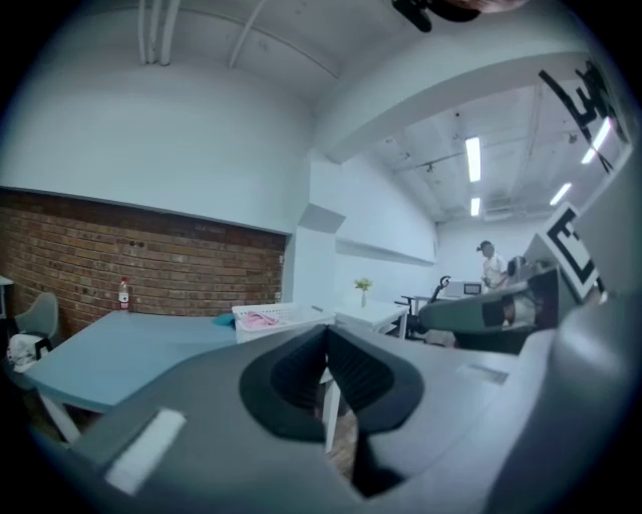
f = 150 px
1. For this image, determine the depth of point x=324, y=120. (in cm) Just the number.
130
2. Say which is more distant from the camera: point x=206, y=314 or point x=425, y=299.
point x=425, y=299
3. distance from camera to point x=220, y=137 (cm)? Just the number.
85
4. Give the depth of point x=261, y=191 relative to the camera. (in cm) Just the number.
106
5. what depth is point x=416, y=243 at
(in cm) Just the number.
323
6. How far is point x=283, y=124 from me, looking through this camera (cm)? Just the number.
121
